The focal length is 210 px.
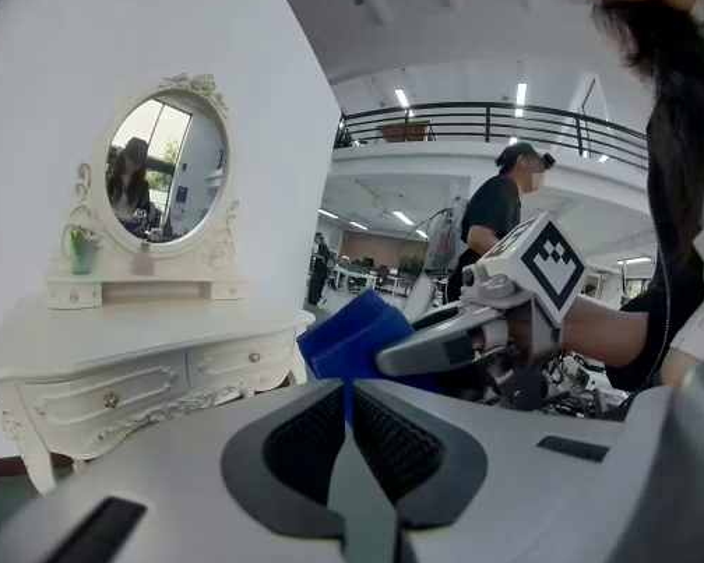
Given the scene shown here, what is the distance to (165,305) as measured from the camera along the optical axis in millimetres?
577

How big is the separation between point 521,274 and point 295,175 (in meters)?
1.200

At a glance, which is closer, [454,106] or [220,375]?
[220,375]

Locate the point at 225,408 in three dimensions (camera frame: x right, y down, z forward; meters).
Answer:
(-0.050, 0.050, 0.069)

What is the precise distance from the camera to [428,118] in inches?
109.50

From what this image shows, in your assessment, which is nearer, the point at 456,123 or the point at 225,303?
the point at 225,303

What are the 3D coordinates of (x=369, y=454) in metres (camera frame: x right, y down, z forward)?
(0.008, 0.089, 0.091)

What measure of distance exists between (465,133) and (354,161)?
6.058ft

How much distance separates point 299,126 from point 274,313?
100.6 cm

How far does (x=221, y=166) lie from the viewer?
0.742 m

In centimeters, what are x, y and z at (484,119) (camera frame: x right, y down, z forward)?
(201.3, -247.5, 238.1)

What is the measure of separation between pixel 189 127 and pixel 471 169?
2887mm

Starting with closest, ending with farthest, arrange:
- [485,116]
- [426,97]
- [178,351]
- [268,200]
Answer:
[178,351] < [268,200] < [485,116] < [426,97]

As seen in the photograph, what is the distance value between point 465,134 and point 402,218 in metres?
2.464

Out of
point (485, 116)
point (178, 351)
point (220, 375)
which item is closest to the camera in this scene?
point (178, 351)

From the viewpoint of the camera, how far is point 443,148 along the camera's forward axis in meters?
2.417

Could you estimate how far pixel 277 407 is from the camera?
0.075 metres

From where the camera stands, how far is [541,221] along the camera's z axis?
4.95 inches

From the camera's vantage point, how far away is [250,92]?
26.69 inches

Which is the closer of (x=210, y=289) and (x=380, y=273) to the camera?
(x=210, y=289)

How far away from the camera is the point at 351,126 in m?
3.482

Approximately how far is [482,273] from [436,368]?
9.2 cm

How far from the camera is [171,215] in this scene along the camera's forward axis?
0.634m
